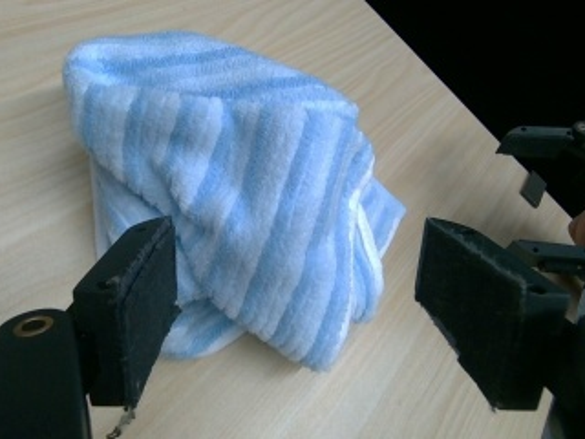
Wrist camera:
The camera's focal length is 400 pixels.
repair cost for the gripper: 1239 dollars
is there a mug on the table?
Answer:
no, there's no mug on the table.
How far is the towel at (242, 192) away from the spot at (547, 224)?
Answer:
Roughly 350 mm in a straight line.
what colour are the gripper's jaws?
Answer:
the gripper's jaws are black.
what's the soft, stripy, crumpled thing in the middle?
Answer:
a towel
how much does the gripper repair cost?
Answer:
1239 dollars
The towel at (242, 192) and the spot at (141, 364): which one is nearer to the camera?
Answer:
That's the spot at (141, 364).
